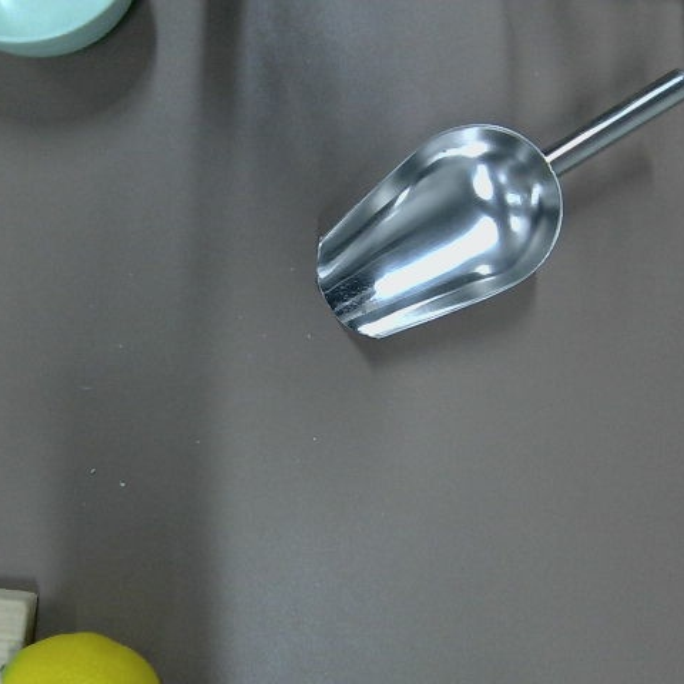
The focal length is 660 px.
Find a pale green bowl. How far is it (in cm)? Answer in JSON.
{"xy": [27, 22], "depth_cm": 40.0}
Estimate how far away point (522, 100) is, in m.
0.42
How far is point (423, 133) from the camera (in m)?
0.41
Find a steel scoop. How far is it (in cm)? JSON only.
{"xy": [441, 235], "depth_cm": 38.4}
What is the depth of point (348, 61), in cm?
41.6
